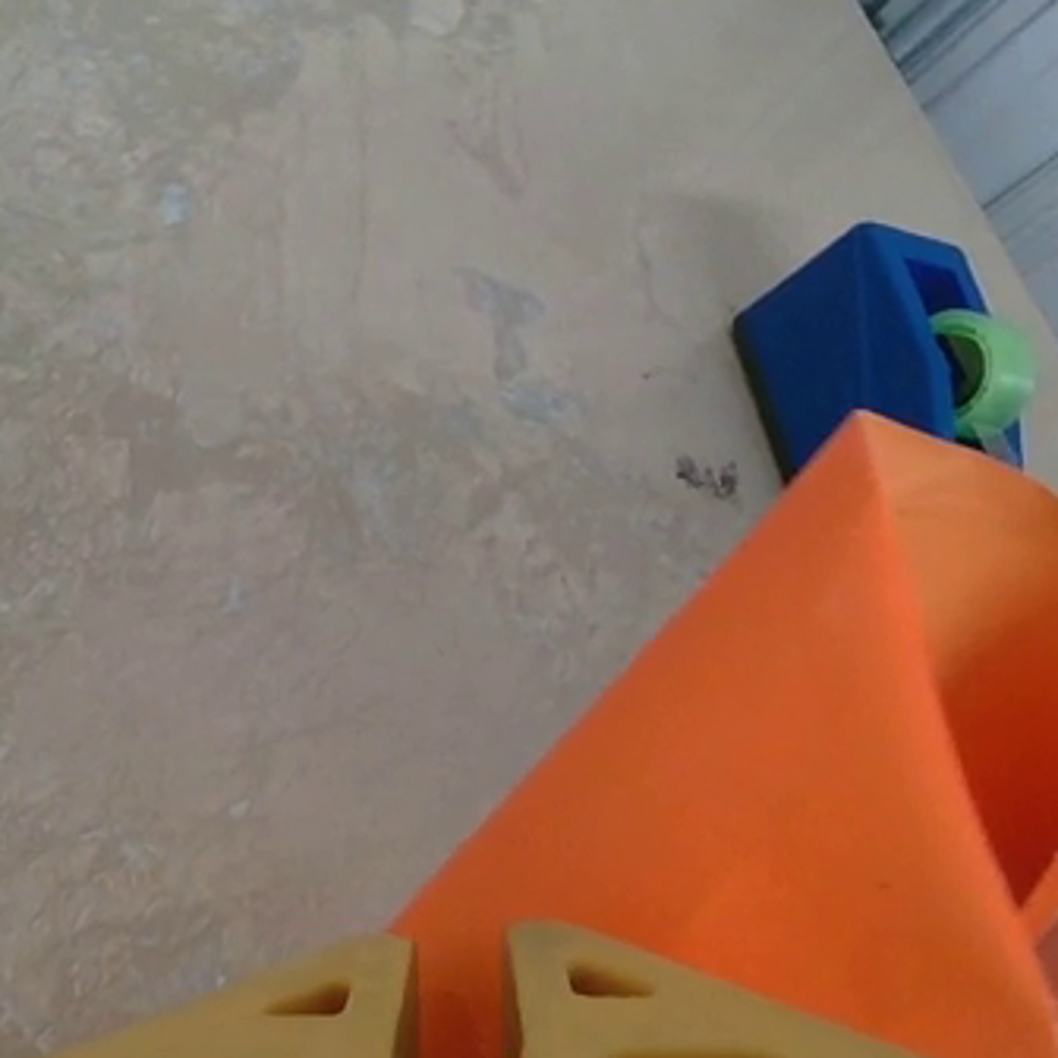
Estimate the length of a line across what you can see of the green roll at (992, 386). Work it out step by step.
Real size ≈ 4.4 cm
Endpoints: (977, 313), (1004, 440)
Size in the image = sqrt((1004 - 977)^2 + (440 - 313)^2) = 130 px
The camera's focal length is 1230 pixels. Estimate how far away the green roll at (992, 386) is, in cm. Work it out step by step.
Distance from the camera = focal length * real size / size in the image = 1230 * 4.4 / 130 = 41.6 cm
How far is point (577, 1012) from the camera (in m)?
0.07
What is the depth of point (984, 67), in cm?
71.8
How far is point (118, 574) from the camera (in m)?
0.28
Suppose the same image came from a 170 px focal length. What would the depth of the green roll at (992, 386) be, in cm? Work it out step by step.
Distance from the camera = focal length * real size / size in the image = 170 * 4.4 / 130 = 5.8 cm
